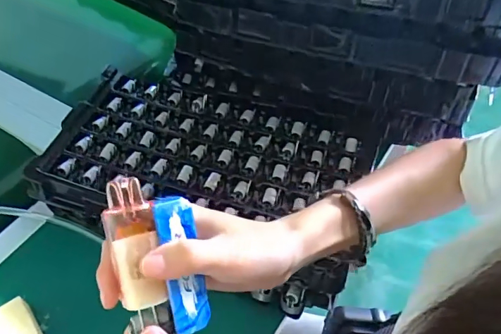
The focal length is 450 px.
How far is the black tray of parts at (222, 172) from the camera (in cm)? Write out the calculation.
Endpoints: (44, 149), (347, 280)
True span ≈ 38.2 cm
Apparent span = √((347 − 44)² + (280 − 149)²) = 330 px
Depth = focal length × true span ÷ apparent span = 450 × 38.2 ÷ 330 = 52.1 cm
